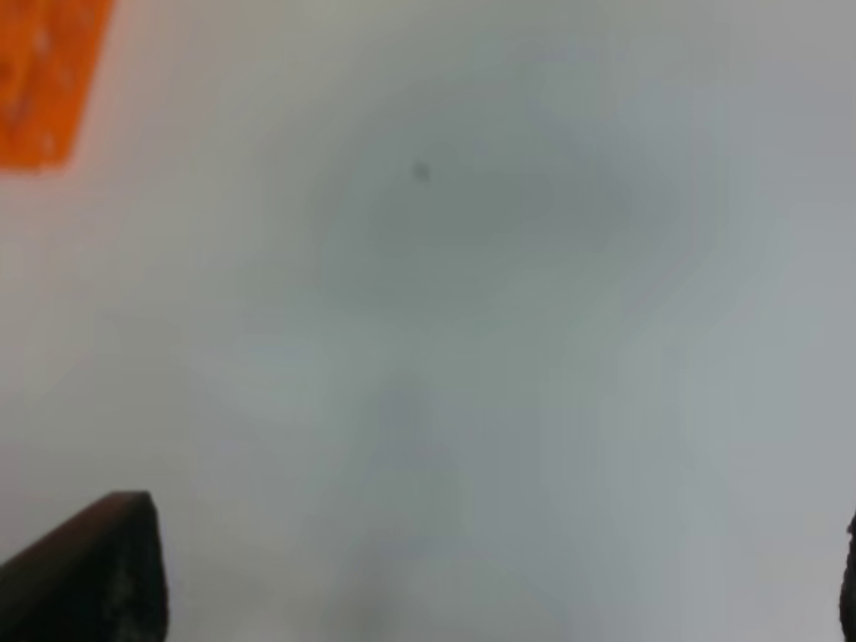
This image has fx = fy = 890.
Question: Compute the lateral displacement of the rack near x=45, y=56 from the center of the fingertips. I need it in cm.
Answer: Left 18.5 centimetres

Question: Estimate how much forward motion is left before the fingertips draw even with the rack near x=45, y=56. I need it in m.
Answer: ~0.302 metres

